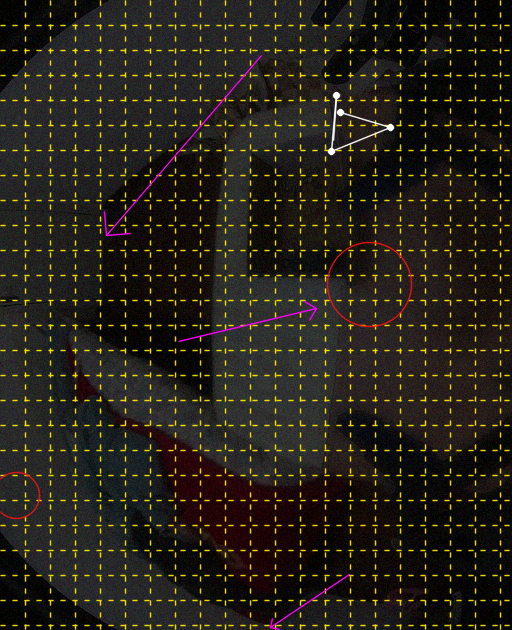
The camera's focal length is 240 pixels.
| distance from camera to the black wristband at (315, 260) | 25.6 centimetres |
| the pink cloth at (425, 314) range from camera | 23.8 centimetres |
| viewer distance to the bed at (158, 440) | 50.2 centimetres |
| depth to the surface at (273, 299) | 34.9 centimetres |
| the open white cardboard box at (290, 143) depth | 24.5 centimetres |
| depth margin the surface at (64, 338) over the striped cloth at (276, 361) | 79.3 centimetres |
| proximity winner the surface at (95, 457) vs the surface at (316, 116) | The surface at (316, 116) |
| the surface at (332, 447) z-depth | 30.8 centimetres |
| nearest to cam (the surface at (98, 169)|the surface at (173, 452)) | The surface at (173, 452) |
